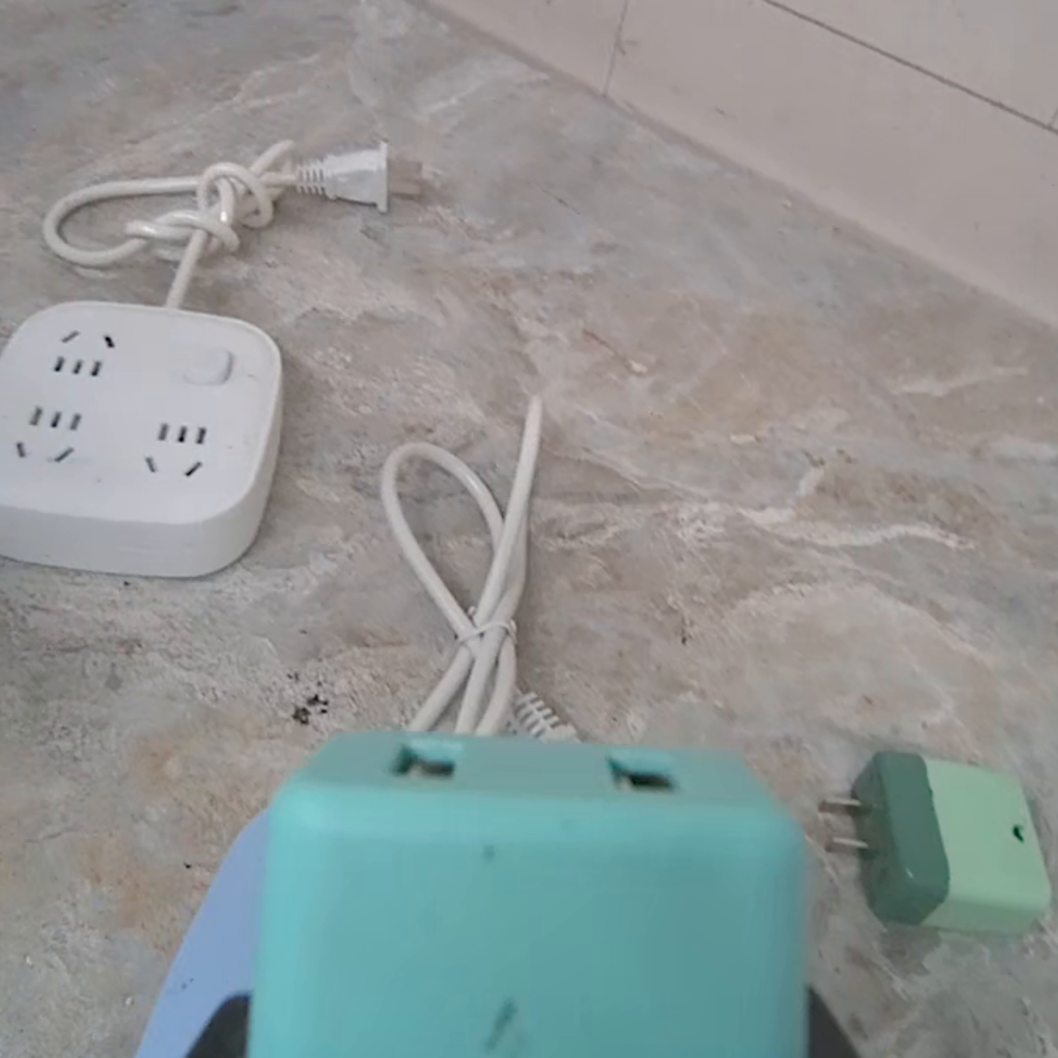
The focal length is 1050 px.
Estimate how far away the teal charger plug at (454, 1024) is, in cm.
7.4
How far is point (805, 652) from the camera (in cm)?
37.0
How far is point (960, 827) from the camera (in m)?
0.30
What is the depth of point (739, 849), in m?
0.07
